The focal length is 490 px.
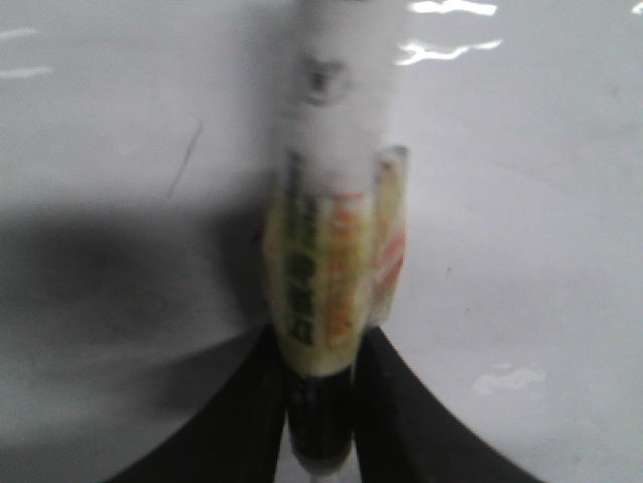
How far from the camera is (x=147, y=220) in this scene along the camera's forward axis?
0.10m

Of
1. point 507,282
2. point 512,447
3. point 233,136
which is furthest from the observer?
point 507,282

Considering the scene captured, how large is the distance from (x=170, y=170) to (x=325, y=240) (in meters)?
0.04

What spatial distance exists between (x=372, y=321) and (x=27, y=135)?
0.08 m

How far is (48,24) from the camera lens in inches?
3.36

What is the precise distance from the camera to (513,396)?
134 millimetres

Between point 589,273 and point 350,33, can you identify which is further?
point 589,273

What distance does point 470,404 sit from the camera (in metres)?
0.08

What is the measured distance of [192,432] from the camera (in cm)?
7.3

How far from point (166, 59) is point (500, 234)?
78 mm

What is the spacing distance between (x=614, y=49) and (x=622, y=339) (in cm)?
7.4

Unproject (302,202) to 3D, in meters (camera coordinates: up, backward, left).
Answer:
(0.003, -0.079, 0.003)

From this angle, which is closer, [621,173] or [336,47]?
[336,47]

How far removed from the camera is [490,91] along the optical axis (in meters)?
0.10

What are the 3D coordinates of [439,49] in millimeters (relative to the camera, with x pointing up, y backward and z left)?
(32, -92, -22)

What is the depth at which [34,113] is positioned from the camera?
0.301 ft

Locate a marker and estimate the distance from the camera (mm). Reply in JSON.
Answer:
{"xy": [337, 253], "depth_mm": 79}

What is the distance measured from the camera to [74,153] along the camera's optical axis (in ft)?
0.31
